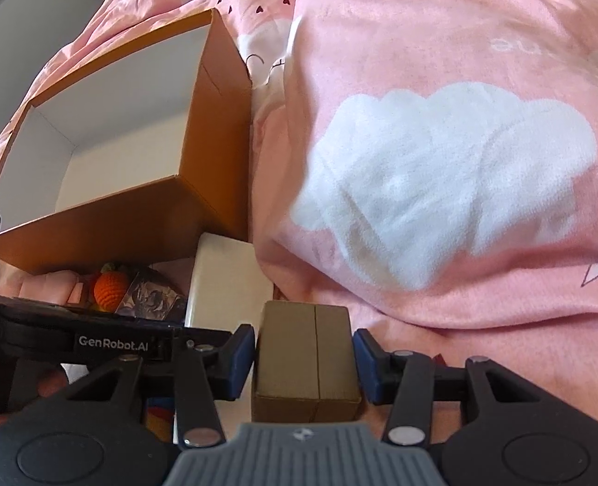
> Where in the image can you see a small gold box?
(307, 359)
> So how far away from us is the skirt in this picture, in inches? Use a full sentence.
I'd need a view that shows the skirt, and this one doesn't.
